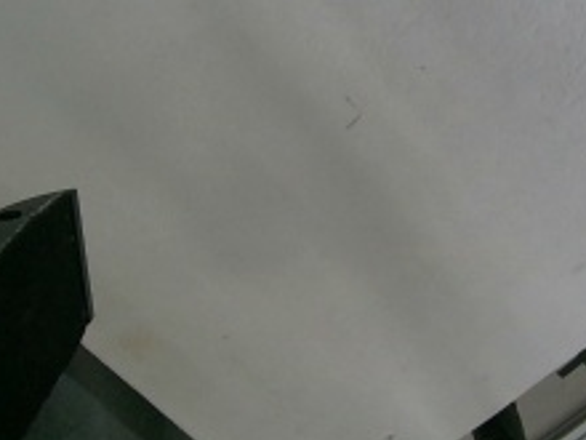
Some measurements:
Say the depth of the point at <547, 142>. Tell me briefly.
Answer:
Maybe 16.3 cm.
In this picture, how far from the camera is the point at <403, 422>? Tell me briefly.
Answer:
It's roughly 18.5 cm from the lens.
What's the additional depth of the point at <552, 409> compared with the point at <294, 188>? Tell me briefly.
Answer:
Something like 55.2 cm.
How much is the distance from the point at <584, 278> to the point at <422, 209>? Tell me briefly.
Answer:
Best guess: 5.7 cm.
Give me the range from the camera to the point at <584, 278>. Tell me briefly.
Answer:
Looks like 17.7 cm.
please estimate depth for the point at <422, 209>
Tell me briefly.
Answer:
About 16.5 cm from the camera.
